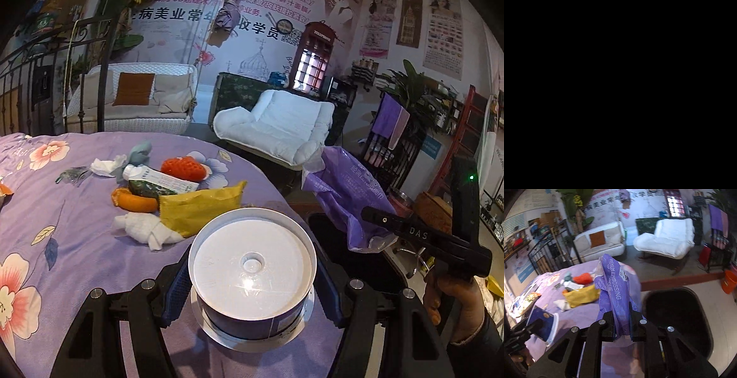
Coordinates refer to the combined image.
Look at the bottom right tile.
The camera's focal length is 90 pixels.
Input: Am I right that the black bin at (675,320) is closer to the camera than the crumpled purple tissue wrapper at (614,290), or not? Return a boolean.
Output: False
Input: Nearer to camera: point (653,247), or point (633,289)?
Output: point (633,289)
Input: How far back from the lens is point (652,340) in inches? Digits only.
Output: 2.0
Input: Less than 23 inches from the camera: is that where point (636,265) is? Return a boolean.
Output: False
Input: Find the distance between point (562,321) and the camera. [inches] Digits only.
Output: 9.2
